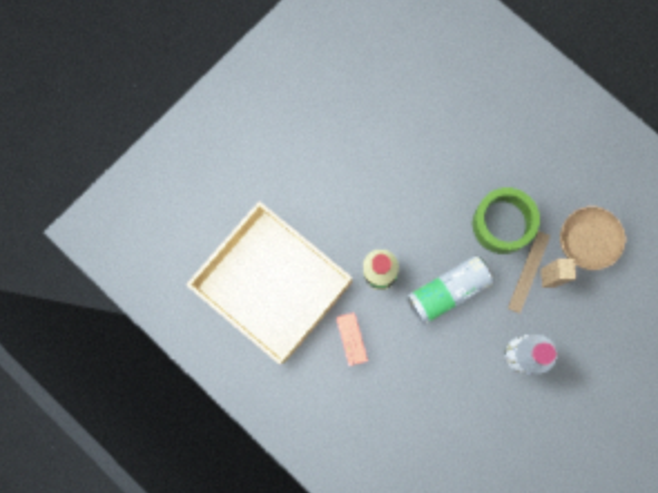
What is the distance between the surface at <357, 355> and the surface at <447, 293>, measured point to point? approx. 17 centimeters
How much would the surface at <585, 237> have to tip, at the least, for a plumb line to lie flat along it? approx. 90°
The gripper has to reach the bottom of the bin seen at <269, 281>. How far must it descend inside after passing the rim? approx. 5 centimeters
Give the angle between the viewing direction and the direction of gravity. approx. 11°
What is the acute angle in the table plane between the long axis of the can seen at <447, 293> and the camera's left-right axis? approx. 30°
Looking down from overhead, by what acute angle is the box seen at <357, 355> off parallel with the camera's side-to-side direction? approx. 75°
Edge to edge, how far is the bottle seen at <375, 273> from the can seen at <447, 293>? approx. 3 centimeters
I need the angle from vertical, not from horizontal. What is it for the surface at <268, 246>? approx. 90°
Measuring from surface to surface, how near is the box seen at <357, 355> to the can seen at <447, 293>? approx. 9 centimeters
